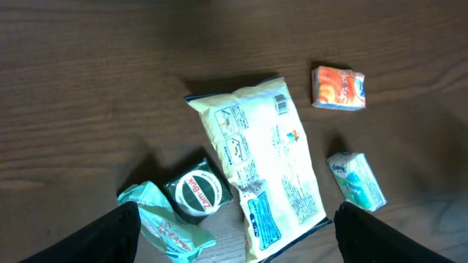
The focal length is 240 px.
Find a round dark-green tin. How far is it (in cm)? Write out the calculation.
Position in the image: (194, 193)
Endpoints: (183, 171), (211, 213)
Span in pixels = sqrt((211 - 183)**2 + (213 - 171)**2) = 50 px
Physical span ~ 6.2 cm
Distance from the camera = focal length * physical span / span in pixels = 240 * 6.2 / 50 = 29.8 cm
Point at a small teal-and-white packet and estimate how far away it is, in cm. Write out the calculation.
Position in the image: (357, 180)
Endpoints: (342, 152), (371, 211)
Span in pixels = sqrt((371 - 342)**2 + (211 - 152)**2) = 66 px
Physical span ~ 8.1 cm
Distance from the camera = focal length * physical span / span in pixels = 240 * 8.1 / 66 = 29.5 cm
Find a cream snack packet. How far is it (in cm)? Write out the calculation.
Position in the image: (264, 172)
Endpoints: (236, 90), (292, 242)
Span in pixels = sqrt((292 - 236)**2 + (242 - 90)**2) = 162 px
Physical span ~ 19.4 cm
Distance from the camera = focal length * physical span / span in pixels = 240 * 19.4 / 162 = 28.7 cm
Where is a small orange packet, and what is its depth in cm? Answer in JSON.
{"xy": [338, 87], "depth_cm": 31.5}
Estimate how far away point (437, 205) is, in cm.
37.9
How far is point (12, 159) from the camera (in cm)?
27.3
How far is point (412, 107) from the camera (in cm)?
37.6
